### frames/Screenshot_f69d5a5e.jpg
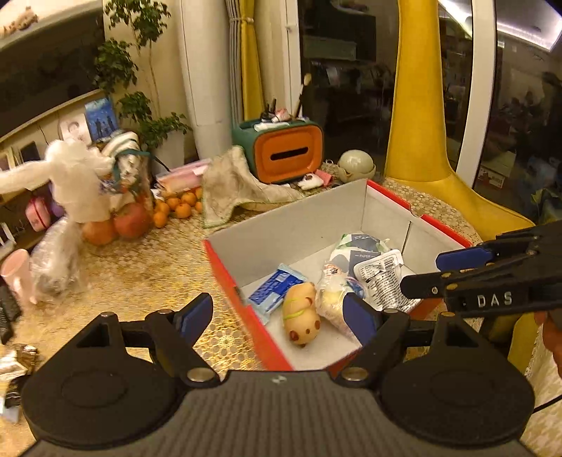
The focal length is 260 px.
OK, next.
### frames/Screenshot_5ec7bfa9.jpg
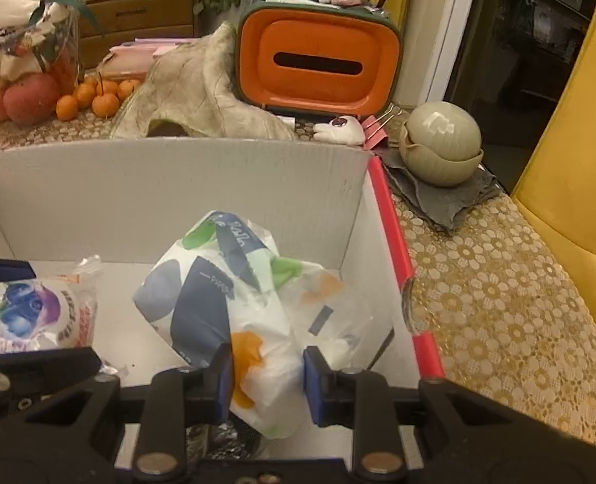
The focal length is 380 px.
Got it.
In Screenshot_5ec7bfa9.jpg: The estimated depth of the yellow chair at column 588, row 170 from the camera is thirty-three centimetres.
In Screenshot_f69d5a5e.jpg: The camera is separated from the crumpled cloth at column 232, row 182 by fifty-eight centimetres.
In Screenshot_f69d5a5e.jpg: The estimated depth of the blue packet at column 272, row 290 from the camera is thirty-six centimetres.
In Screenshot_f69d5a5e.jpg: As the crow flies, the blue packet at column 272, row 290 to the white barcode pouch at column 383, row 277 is fifteen centimetres.
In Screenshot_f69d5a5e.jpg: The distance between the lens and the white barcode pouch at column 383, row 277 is thirty-two centimetres.
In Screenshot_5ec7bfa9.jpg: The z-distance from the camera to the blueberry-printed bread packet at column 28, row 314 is eleven centimetres.
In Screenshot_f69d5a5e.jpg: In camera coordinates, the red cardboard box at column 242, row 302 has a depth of twenty-four centimetres.
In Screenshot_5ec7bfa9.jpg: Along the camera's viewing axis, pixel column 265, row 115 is forty centimetres out.
